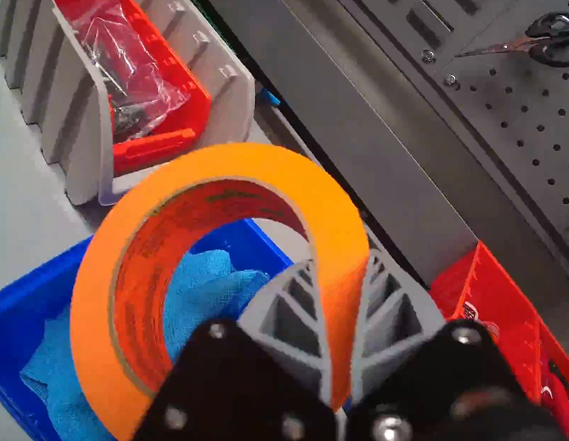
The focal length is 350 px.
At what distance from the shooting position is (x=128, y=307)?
0.443 ft

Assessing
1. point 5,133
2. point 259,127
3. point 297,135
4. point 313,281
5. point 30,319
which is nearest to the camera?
point 313,281

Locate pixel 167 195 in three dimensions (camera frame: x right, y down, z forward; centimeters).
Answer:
(-4.7, -0.9, 14.1)

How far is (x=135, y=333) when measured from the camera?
133 mm

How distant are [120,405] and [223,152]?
0.10m

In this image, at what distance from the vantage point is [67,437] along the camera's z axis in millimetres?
171

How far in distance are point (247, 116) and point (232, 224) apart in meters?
0.11

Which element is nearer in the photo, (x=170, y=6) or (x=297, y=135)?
(x=170, y=6)

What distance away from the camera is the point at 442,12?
1.019ft

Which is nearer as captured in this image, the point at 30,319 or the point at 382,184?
the point at 30,319

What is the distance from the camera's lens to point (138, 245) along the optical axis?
140 mm

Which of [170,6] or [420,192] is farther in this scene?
[420,192]

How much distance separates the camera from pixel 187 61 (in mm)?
316

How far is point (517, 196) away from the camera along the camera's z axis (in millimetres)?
327

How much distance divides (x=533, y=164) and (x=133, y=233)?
1.177 feet

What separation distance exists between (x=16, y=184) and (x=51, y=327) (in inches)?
4.71

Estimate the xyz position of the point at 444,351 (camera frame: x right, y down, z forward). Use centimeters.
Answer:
(3.1, 2.7, 6.6)

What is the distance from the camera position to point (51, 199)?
10.59 inches

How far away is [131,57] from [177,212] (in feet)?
0.77

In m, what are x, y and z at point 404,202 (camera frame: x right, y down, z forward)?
(0.132, -0.017, 0.371)

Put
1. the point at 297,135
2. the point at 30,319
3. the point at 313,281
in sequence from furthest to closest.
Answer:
1. the point at 297,135
2. the point at 30,319
3. the point at 313,281

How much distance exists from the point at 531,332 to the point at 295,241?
0.870ft

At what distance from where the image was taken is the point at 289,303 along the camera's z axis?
8.9 centimetres
